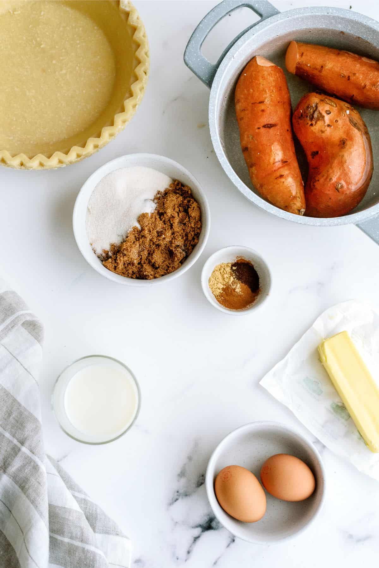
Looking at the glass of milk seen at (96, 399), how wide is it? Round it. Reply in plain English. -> It measures about 3 inches.
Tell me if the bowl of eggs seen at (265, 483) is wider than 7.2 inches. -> Nope
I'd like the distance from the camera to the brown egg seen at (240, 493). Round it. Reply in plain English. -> 27 inches from the camera.
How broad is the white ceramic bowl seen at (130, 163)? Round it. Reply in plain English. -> 5 inches or so.
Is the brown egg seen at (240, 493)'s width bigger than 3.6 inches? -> Nope
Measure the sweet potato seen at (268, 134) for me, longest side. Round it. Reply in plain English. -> Best guess, 6 inches.
